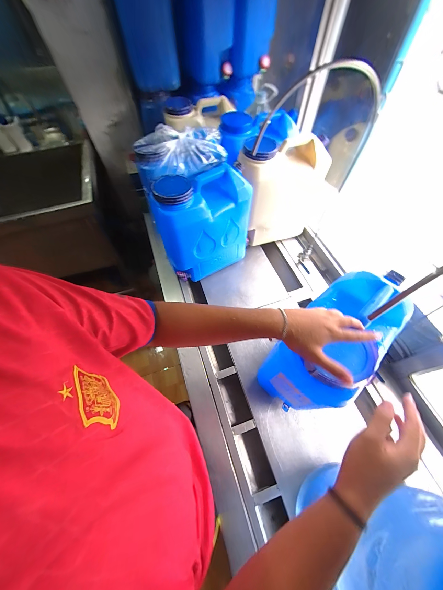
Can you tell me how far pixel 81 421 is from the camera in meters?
0.210

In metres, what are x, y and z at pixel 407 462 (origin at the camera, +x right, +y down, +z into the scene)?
(0.220, 0.198, 0.264)

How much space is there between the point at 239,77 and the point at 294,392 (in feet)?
4.603

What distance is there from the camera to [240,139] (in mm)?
888

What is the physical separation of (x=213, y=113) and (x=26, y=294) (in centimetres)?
119.9

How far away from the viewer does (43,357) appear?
0.201 metres

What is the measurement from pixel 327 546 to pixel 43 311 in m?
0.392

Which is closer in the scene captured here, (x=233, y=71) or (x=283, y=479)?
(x=283, y=479)

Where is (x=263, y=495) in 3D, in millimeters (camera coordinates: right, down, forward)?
(121, 576, 642)

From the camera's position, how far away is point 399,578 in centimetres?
30.2

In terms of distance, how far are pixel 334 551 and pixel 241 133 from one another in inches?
44.65

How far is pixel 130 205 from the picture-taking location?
56.46 inches

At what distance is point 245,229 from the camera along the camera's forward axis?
2.958 ft

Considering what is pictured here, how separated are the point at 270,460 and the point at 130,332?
2.109 feet

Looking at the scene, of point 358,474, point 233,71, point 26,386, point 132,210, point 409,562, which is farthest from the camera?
point 132,210

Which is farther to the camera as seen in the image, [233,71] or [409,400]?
[233,71]

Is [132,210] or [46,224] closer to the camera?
[46,224]

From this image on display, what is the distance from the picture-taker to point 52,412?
189mm

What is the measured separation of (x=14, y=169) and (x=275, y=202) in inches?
57.75

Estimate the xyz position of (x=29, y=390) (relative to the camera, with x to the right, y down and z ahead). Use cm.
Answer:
(-15.6, 7.8, 18.1)

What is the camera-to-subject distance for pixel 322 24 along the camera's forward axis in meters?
0.773

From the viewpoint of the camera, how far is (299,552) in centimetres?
25.4

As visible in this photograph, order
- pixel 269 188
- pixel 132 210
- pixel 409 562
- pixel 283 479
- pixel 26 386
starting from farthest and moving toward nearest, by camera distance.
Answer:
pixel 132 210 → pixel 269 188 → pixel 283 479 → pixel 409 562 → pixel 26 386
